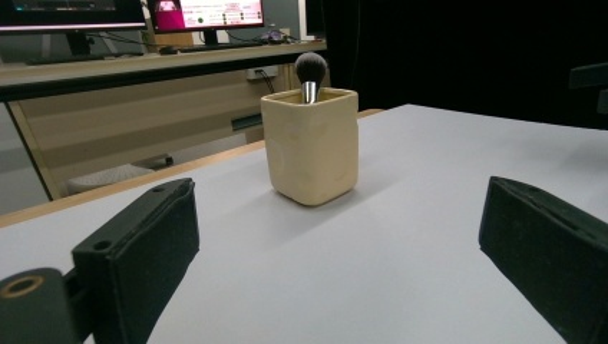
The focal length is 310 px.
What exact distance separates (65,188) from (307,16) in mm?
1810

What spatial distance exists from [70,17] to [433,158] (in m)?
1.704

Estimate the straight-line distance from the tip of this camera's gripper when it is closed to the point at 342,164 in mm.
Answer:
219

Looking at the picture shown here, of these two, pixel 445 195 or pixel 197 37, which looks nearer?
pixel 445 195

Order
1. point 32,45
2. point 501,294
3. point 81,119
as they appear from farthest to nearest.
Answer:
1. point 32,45
2. point 81,119
3. point 501,294

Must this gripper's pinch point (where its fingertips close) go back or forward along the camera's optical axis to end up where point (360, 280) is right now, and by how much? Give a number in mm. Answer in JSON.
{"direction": "forward", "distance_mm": 117}

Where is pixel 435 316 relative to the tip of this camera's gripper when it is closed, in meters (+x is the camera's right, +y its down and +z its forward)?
(0.074, 0.084, 0.083)

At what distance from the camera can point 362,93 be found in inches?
63.36

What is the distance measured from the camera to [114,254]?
2.29 inches

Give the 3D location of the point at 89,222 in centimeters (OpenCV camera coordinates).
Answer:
(-23.0, 5.5, 33.1)

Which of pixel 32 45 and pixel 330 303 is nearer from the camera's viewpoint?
pixel 330 303

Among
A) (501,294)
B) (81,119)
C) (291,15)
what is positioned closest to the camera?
(501,294)

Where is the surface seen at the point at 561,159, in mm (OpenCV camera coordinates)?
(332, -16, 399)

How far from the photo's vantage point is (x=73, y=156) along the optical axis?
1.232 metres

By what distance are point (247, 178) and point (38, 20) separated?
1.563m

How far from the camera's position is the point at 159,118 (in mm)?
1386

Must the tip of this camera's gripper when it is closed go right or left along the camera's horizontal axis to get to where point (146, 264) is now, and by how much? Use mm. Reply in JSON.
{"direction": "left", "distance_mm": 44}

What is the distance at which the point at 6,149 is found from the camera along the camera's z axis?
1.075m

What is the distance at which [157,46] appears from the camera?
5.670ft

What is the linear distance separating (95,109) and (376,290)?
1.380 metres

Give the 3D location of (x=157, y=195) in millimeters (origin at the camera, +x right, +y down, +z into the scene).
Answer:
(-40, 6, 83)

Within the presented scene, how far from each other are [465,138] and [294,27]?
2337 millimetres

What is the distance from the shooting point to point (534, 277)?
0.075m

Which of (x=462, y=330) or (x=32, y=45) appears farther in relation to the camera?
(x=32, y=45)

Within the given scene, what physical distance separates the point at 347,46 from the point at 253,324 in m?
1.486

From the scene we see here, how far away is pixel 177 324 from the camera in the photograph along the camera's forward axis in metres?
0.204

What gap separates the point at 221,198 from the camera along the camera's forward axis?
0.365 metres
